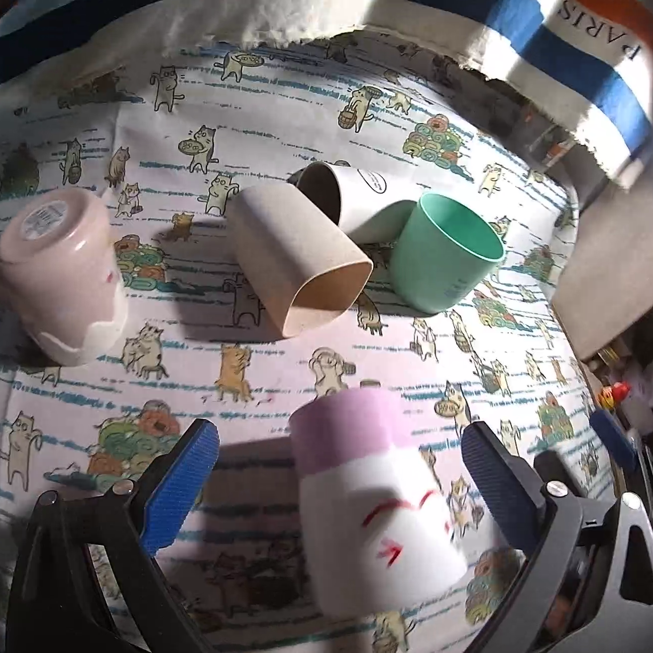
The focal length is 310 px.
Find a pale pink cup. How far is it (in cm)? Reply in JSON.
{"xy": [379, 549], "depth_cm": 10.0}
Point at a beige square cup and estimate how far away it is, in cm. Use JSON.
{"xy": [307, 273], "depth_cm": 17.5}
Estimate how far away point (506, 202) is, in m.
0.350
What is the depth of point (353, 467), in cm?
12.5
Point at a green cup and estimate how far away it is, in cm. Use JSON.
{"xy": [446, 248], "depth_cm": 22.1}
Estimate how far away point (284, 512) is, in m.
0.158
